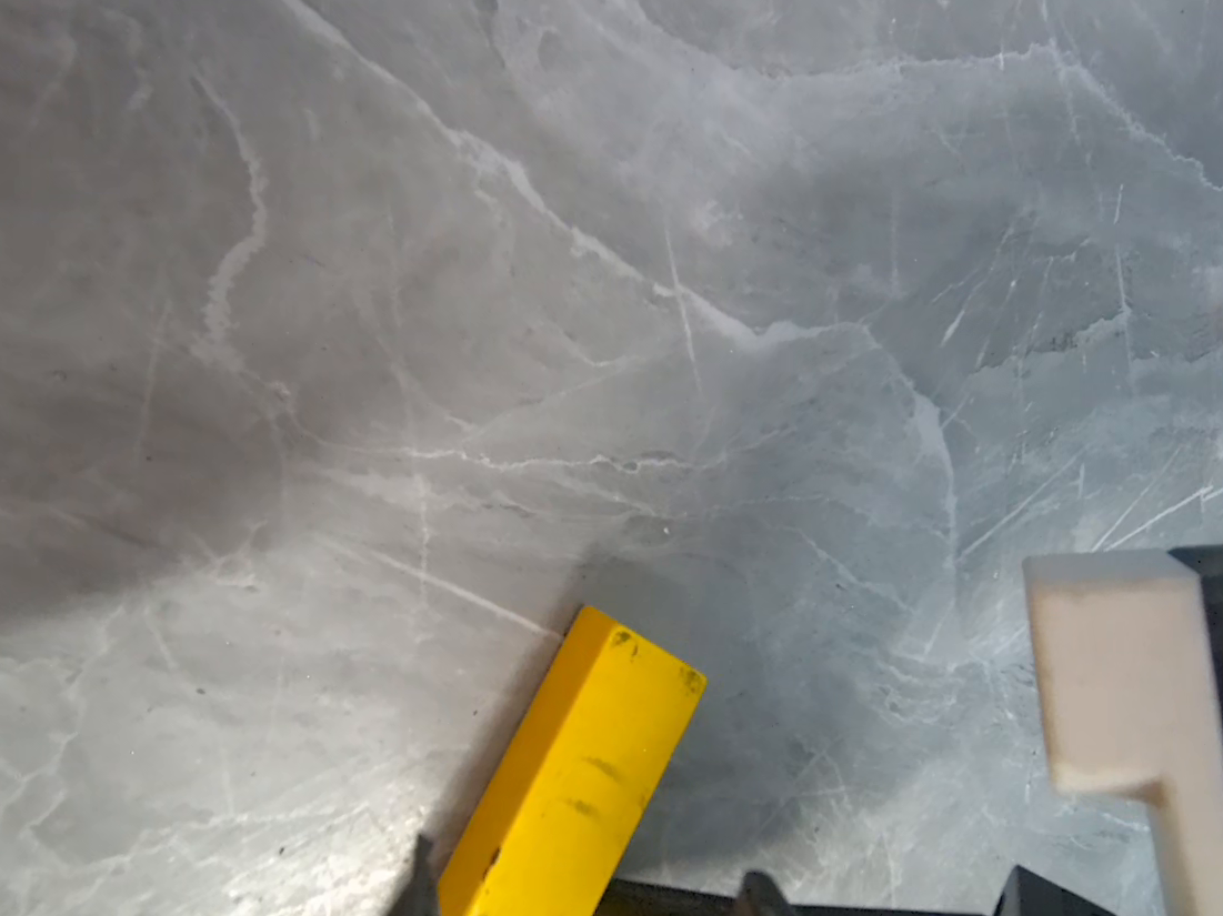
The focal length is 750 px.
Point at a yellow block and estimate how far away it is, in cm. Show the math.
Location: (562, 807)
Edges: (470, 821), (604, 887)
Span in the image = √((604 - 470)² + (887 - 821)²) = 149 px
True span ≈ 3.2 cm
Distance from the camera = focal length · true span / span in the image = 750 · 3.2 / 149 = 16.1 cm
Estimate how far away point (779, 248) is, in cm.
17.5
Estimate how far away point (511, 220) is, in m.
0.143
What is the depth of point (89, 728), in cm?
12.1
